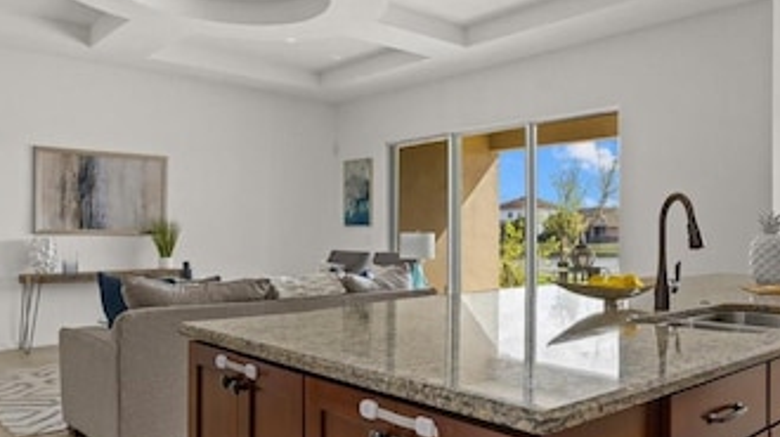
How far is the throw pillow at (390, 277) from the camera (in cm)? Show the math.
Opposite edges: (368, 276), (411, 276)
Physical size ≈ 27.1 cm
Size in the image = 411 - 368 = 43 px
Focal length ≈ 700 px
Depth = focal length · physical size / size in the image = 700 · 27.1 / 43 = 441.2 cm
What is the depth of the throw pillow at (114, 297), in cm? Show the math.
Opposite edges: (100, 272), (111, 328)
Physical size ≈ 30.9 cm
Size in the image = √((111 - 100)² + (328 - 272)²) = 57 px
Depth = focal length · physical size / size in the image = 700 · 30.9 / 57 = 379.5 cm
